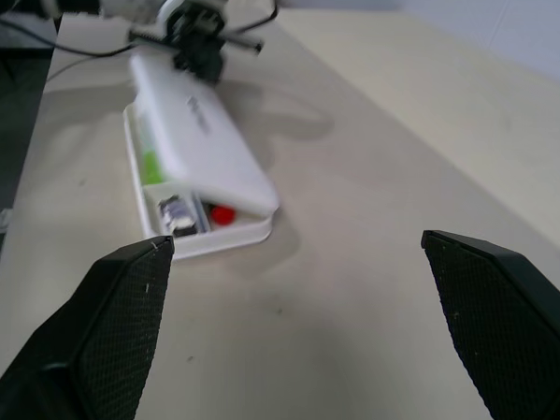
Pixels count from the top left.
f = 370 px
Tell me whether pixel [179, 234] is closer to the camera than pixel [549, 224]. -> yes
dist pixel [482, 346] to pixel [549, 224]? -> 32.0 cm
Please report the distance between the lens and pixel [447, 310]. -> 9.1 cm
